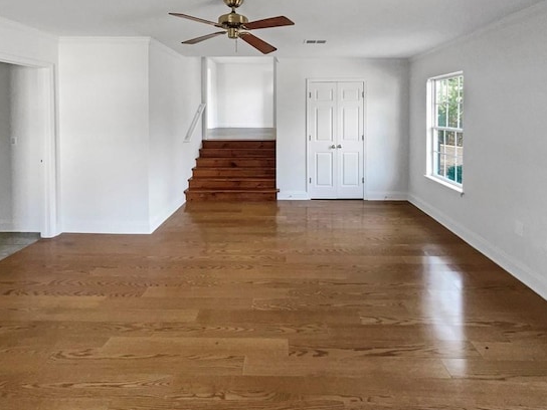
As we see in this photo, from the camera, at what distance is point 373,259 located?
17.2 ft

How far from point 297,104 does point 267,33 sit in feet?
10.1

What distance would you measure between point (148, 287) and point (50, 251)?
1.77 meters

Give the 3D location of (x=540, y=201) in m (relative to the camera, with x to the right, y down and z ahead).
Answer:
(2.07, -0.03, 4.25)

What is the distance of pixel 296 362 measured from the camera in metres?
3.01

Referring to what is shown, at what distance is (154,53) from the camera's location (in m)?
6.55

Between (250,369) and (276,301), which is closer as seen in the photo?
(250,369)

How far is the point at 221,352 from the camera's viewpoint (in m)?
3.15

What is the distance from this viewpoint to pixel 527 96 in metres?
4.48

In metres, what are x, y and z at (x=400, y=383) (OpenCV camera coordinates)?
(0.64, 0.90, 2.76)

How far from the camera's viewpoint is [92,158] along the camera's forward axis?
6.43 m

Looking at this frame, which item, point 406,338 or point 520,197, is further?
point 520,197

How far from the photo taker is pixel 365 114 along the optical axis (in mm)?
9055

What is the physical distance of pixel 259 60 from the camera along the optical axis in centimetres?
1322

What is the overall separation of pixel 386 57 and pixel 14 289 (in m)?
6.46

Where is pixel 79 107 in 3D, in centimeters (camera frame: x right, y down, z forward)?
(-222, -112, 635)

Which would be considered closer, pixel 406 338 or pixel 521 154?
pixel 406 338

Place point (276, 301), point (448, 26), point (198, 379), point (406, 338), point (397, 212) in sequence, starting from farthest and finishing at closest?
point (397, 212) > point (448, 26) > point (276, 301) > point (406, 338) > point (198, 379)

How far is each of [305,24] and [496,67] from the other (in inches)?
73.0

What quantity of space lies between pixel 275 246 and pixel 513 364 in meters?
3.17

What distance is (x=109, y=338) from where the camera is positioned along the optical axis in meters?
3.36

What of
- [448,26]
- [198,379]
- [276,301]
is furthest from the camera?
[448,26]

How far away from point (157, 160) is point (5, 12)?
2583 millimetres
